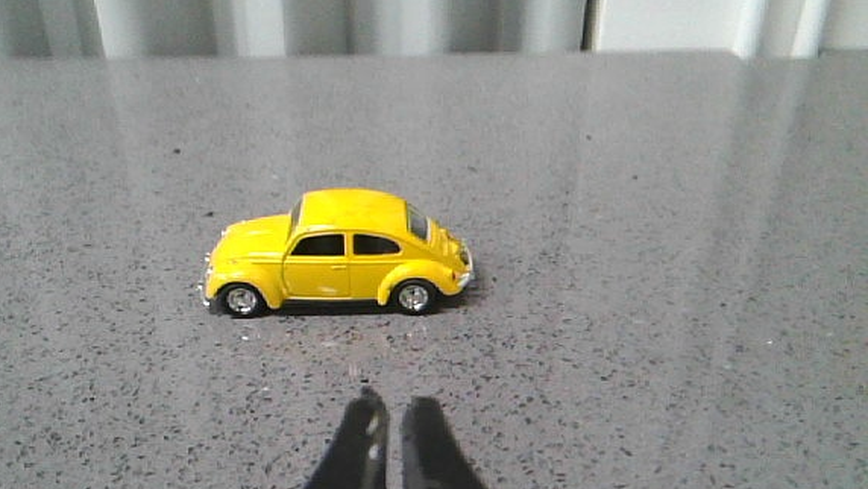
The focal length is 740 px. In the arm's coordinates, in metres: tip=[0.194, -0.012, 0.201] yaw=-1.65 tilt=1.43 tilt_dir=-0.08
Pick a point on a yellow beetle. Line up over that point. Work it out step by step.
Yellow beetle: pixel (346, 242)
Going straight down, the gripper lands: below the picture
Error right in the picture ≈ -0.016 m
Error up in the picture ≈ 0.165 m
Picture right, in the arm's axes = (cos(yaw), sin(yaw)) = (cos(-1.65), sin(-1.65)) = (-0.079, -0.997)
Picture up, in the arm's axes = (-sin(yaw), cos(yaw)) = (0.997, -0.079)
Move = error right × picture right + error up × picture up = -0.016 × (-0.079, -0.997) + 0.165 × (0.997, -0.079) = (0.166, 0.003) m
New position = tip + move = (0.194, -0.012) + (0.166, 0.003) = (0.360, -0.009) m
Length of the move = √(0.166² + 0.003²) = 0.166 m
Lined up already (within 0.02 m)? 0.166 ≥ 0.02, so no
